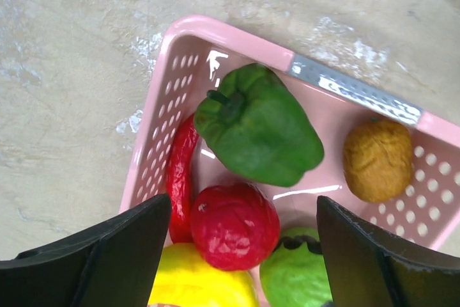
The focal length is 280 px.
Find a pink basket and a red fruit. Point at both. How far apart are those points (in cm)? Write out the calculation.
Pink basket: at (321, 83), depth ≈ 14.6 cm
Red fruit: at (235, 220), depth ≈ 20.1 cm
Offset across the image ≈ 9.9 cm
Depth offset = 20.1 − 14.6 = 5.5 cm
Distance = √(offset across the image² + depth offset²) = √(9.9² + 5.5²) = 11.3 cm
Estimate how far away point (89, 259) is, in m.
0.075
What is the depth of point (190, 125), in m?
0.221
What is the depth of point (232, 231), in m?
0.200
